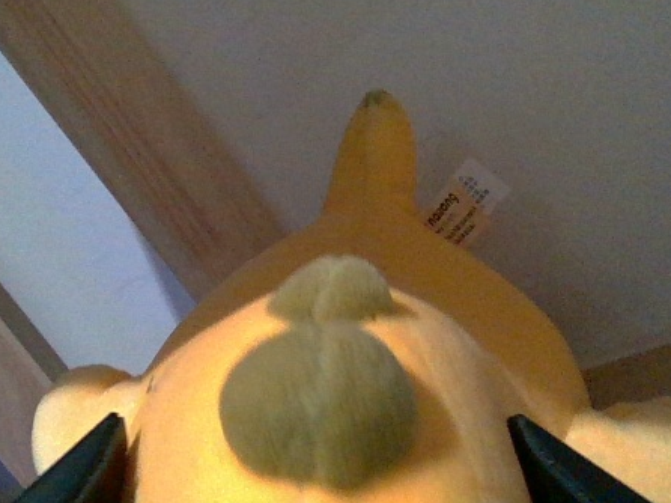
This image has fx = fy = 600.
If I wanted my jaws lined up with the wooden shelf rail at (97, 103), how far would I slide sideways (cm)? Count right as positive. -8.4
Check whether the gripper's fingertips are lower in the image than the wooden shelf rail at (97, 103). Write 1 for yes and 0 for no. 1
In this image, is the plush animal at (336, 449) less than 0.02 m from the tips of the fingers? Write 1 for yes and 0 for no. 0
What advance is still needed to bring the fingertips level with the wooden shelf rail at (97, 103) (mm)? 210
